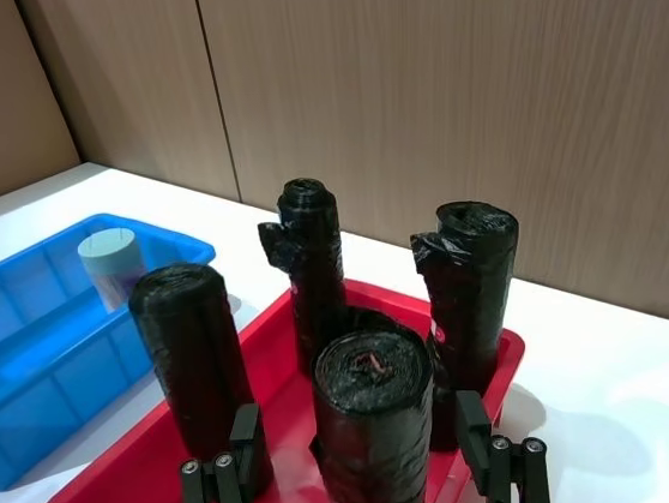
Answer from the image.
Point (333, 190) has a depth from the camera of 571 mm.
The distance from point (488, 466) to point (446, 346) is 153 mm.
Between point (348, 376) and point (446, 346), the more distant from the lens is point (446, 346).
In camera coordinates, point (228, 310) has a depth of 238 mm.
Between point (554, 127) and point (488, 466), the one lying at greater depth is point (554, 127).
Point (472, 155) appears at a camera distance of 444 mm.
